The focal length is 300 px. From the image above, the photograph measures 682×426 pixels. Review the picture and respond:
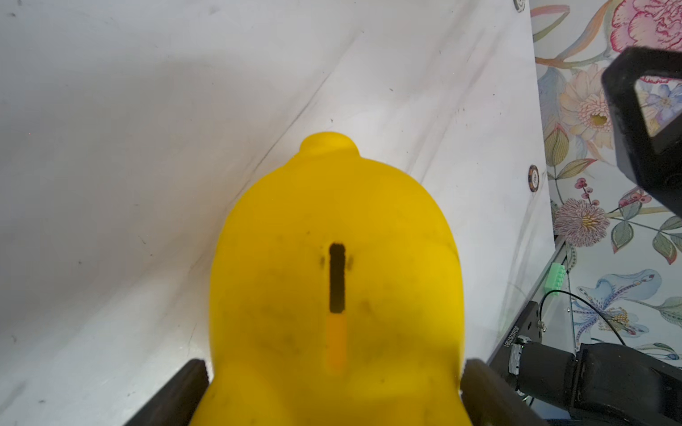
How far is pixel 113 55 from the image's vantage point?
0.415 feet

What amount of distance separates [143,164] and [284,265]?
0.102m

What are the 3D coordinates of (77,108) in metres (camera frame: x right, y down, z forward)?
(-0.107, -0.040, 0.119)

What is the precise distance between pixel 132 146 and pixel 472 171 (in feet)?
1.060

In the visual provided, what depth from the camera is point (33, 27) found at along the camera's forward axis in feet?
0.362

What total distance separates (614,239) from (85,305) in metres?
0.736

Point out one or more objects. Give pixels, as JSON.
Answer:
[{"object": "yellow pig", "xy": [338, 272]}]

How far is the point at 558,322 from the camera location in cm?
56.8

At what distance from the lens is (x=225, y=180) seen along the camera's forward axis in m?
0.159

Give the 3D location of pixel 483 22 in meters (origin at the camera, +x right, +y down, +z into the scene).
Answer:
(0.172, -0.216, 0.364)

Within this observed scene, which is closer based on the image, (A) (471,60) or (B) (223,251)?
(B) (223,251)

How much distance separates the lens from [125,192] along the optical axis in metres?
0.130

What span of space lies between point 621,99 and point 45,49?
9.52 inches

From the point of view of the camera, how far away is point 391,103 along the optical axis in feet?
0.817

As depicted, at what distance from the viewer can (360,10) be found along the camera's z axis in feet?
0.741

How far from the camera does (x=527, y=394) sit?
37.1 centimetres

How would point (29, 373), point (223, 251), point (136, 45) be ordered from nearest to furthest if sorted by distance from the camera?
point (223, 251), point (29, 373), point (136, 45)

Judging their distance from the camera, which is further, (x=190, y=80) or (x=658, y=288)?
(x=658, y=288)
